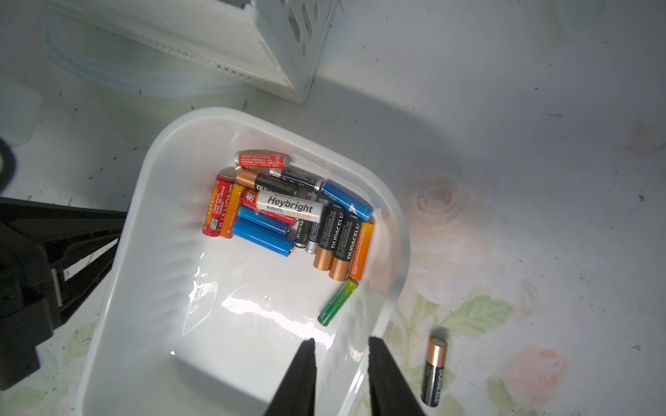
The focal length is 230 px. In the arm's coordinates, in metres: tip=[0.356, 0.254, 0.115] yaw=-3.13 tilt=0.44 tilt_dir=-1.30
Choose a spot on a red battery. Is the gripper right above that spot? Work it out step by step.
Red battery: at (218, 204)
Where the gripper would land: (349, 275)
Error right in the picture: about -0.105 m
Error up in the picture: about 0.053 m
Picture right, in the arm's axes = (cos(yaw), sin(yaw)) = (cos(-3.13), sin(-3.13)) = (-1.000, -0.012)
Picture up, in the arm's axes = (-sin(yaw), cos(yaw)) = (0.012, -1.000)
Move = error right * picture right + error up * picture up = -0.105 * (-1.000, -0.012) + 0.053 * (0.012, -1.000) = (0.106, -0.052) m
New position = tip + move = (0.356, 0.254) + (0.106, -0.052) = (0.462, 0.202) m
Distance to move = sqrt(0.106^2 + (-0.052)^2) = 0.118 m
Lined up (within 0.02 m)? 0.118 >= 0.02, so no
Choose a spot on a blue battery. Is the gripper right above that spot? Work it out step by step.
Blue battery: at (246, 230)
Where the gripper would land: (349, 275)
Error right in the picture: about -0.083 m
Error up in the picture: about 0.034 m
Picture right, in the arm's axes = (cos(yaw), sin(yaw)) = (cos(-3.13), sin(-3.13)) = (-1.000, -0.012)
Picture up, in the arm's axes = (-sin(yaw), cos(yaw)) = (0.012, -1.000)
Move = error right * picture right + error up * picture up = -0.083 * (-1.000, -0.012) + 0.034 * (0.012, -1.000) = (0.083, -0.033) m
New position = tip + move = (0.356, 0.254) + (0.083, -0.033) = (0.439, 0.221) m
Distance to move = sqrt(0.083^2 + (-0.033)^2) = 0.089 m
Lined up (within 0.02 m)? 0.089 >= 0.02, so no
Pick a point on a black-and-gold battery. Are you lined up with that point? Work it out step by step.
Black-and-gold battery: at (433, 374)
Where the gripper would land: (349, 275)
Error right in the picture: about 0.066 m
Error up in the picture: about -0.071 m
Picture right, in the arm's axes = (cos(yaw), sin(yaw)) = (cos(-3.13), sin(-3.13)) = (-1.000, -0.012)
Picture up, in the arm's axes = (-sin(yaw), cos(yaw)) = (0.012, -1.000)
Move = error right * picture right + error up * picture up = 0.066 * (-1.000, -0.012) + (-0.071) * (0.012, -1.000) = (-0.067, 0.070) m
New position = tip + move = (0.356, 0.254) + (-0.067, 0.070) = (0.289, 0.324) m
Distance to move = sqrt((-0.067)^2 + 0.070^2) = 0.097 m
Lined up (within 0.02 m)? 0.097 >= 0.02, so no
